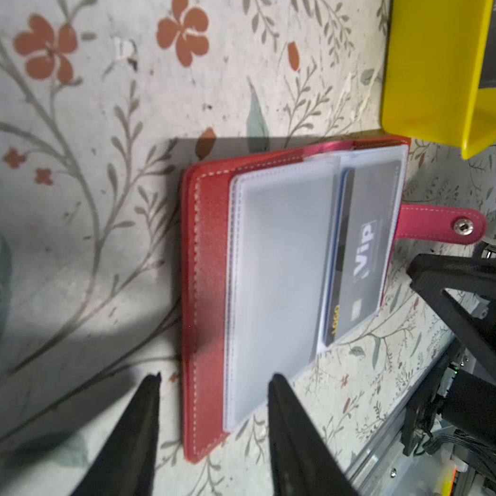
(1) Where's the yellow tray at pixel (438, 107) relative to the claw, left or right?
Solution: right
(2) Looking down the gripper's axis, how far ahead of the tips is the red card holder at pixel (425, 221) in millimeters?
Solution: 111
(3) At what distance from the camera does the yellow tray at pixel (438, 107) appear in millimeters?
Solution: 141
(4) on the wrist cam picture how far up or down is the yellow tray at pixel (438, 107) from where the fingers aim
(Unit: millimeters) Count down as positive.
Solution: -63
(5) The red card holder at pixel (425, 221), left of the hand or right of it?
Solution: right
